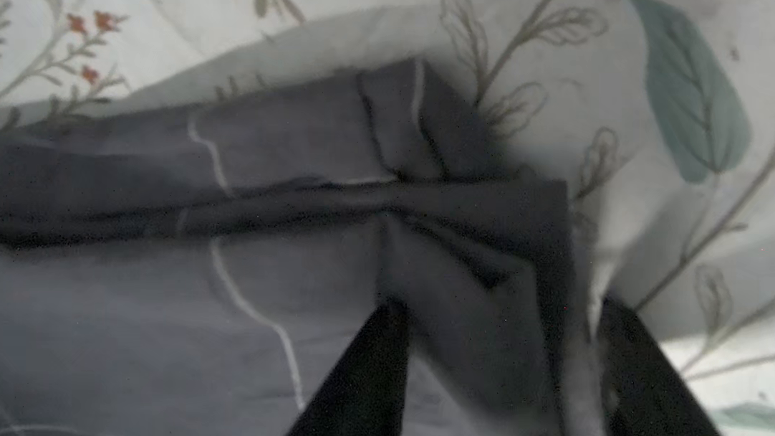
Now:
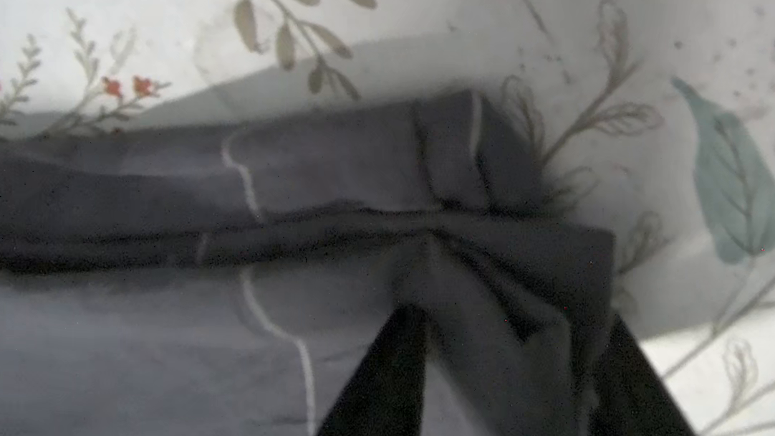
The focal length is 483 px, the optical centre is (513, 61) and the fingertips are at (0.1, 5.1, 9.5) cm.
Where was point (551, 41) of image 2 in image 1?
out of view
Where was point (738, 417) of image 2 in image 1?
[715, 354]
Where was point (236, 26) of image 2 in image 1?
out of view
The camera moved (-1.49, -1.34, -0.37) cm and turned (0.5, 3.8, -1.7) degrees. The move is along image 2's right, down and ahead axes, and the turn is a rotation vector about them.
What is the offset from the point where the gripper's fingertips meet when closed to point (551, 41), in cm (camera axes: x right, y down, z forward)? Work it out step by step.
Match in image 1: out of view, so can't triangulate
Depth ≈ 7.8 cm
Right of the camera = (x - centre x) · depth / focal length = (551 - 513) · 7.8 / 483 = 0.6 cm
Down from the camera = (y - centre y) · depth / focal length = (41 - 61) · 7.8 / 483 = -0.3 cm
From the fingertips = (right, down, depth) - fingertips = (0.6, -0.3, 7.8) - (0.1, 5.1, 9.5) = (0.5, -5.4, -1.7) cm
Between the fingers? no
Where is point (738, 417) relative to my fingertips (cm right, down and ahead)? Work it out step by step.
Match in image 1: (715, 354)
Lens distortion: small
With the camera's turn undone = (715, 354) rotated by (-0.5, -3.8, 1.7) degrees = (671, 358)
Shift in x = 671 - 738 = -67 px
Pixels from centre = 671 - 513 = 158 px
Depth = (focal length · move right - pixels from centre · move ahead) / shift = (483 · (-1.49) - 158 · (-0.37)) / (-67) = (-719.67 - (-58.46)) / (-67) = -661.21 / (-67) = 9.9 cm
Right of the camera ≈ 4.6 cm
Down from the camera ≈ 6.8 cm
From the fingertips = (right, down, depth) - fingertips = (4.6, 6.8, 9.9) - (0.1, 5.1, 9.5) = (4.5, 1.7, 0.4) cm
Between the fingers? maybe
